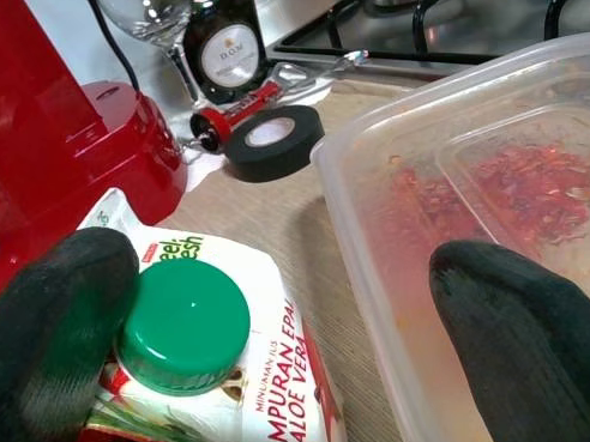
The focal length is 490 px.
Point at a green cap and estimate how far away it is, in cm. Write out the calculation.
Location: (181, 324)
Edges: (165, 393), (208, 263)
Span in the image = sqrt((208 - 165)**2 + (393 - 263)**2) = 137 px
Real span ~ 3.0 cm
Distance from the camera = focal length * real span / span in the image = 490 * 3.0 / 137 = 10.7 cm
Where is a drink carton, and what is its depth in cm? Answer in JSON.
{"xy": [275, 404], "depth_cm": 11.0}
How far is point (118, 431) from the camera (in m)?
0.09
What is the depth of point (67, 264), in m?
0.07
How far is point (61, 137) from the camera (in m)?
0.30
